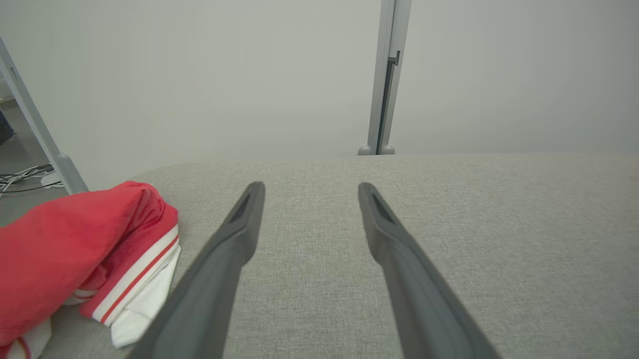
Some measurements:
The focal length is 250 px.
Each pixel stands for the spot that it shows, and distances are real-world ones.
How far is the spot at [394, 88] to the spot at [203, 230]? Tell me briefly.
Around 0.577 metres.
The spot at [427, 23] and the spot at [177, 312]: distance? Answer in a sentence.
The distance is about 0.700 metres.
How far is the spot at [349, 204] from where the picture was taken? Tell me briefly.
Estimated at 0.298 metres.
distance from camera to the spot at [177, 312]? Tell me briefly.
Around 0.052 metres.
The spot at [203, 230] farther than the spot at [104, 204] by? Tell me briefly.
0.065 metres farther.
Estimate how far the spot at [349, 204] lies from the spot at [104, 204] in the physical scene. Answer in a sentence.
It comes to 0.241 metres.
Say the depth of the spot at [394, 88]. Answer in a sentence.
It's 0.645 metres away.
closer to camera: the spot at [427, 23] or the spot at [342, 146]? Tell me briefly.
Should be the spot at [427, 23].
